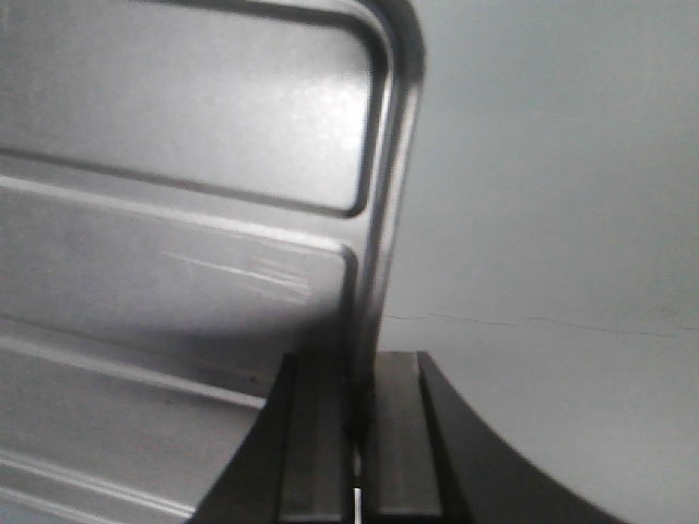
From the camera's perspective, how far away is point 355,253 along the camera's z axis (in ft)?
0.36

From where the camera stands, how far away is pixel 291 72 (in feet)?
0.34

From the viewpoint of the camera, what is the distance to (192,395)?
0.415ft

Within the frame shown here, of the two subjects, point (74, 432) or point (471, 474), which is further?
point (74, 432)

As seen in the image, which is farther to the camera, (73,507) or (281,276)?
(73,507)

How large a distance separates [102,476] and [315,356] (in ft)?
0.25

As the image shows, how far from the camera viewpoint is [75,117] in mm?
114

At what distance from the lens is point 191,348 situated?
0.12 meters

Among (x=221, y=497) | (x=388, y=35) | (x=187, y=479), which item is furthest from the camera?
(x=187, y=479)

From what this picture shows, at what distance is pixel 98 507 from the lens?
0.15m

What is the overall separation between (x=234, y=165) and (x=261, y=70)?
1.9 cm

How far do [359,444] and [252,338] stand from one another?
0.120 ft

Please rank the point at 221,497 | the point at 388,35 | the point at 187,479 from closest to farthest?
1. the point at 221,497
2. the point at 388,35
3. the point at 187,479

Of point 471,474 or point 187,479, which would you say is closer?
point 471,474

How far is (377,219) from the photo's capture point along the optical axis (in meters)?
0.11

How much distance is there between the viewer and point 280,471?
76mm

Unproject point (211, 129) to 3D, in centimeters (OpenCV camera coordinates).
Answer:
(-2.7, -2.3, 11.0)

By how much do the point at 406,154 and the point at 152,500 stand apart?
0.11 metres

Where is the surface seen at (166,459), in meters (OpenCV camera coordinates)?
(-0.045, 0.053, 0.136)

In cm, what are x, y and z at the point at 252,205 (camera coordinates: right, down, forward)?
(-1.9, -0.8, 11.1)

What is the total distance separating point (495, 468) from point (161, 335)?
8.1cm

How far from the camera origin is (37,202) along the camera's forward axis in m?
0.12

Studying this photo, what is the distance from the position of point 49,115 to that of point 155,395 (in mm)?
67
